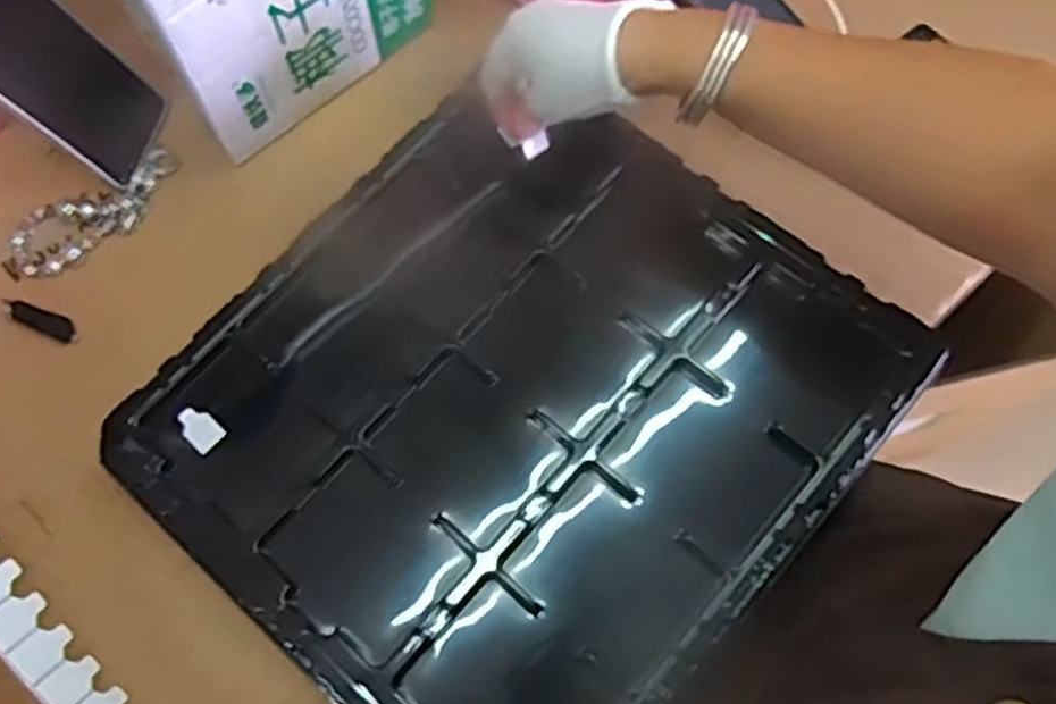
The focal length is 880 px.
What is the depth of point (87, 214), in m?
0.589
